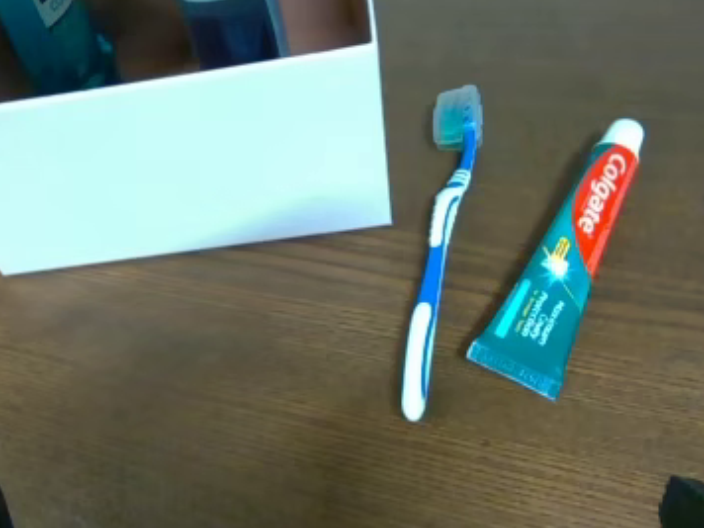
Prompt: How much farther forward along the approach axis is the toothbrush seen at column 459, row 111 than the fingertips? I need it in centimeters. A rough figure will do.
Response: I'd say 26 cm.

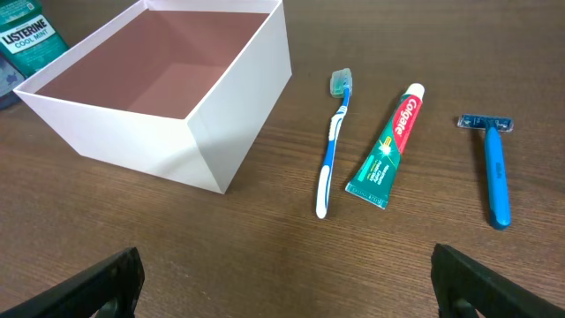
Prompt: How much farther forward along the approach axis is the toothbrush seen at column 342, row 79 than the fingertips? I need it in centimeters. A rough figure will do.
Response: I'd say 26 cm.

